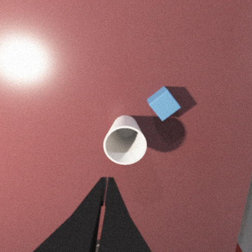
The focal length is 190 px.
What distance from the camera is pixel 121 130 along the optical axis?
44.1cm

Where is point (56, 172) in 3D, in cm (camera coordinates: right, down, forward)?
(-18.1, 12.0, 48.9)

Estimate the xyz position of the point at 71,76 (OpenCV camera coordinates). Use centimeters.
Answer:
(-11.5, -10.5, 40.1)

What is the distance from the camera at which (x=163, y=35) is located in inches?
14.64

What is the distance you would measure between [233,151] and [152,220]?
292mm

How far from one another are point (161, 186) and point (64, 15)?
448 millimetres

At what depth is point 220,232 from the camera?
563mm

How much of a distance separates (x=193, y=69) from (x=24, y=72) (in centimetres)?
35.2

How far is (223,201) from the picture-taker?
52.0 cm

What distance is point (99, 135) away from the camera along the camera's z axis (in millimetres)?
451

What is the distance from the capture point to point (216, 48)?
38.1 cm

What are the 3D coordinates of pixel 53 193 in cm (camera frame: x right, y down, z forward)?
(-19.6, 18.2, 51.3)

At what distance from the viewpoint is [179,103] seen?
42.2 cm

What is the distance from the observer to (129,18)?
1.187 ft

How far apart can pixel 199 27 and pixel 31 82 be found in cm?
35.8

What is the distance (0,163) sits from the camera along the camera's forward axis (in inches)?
18.89
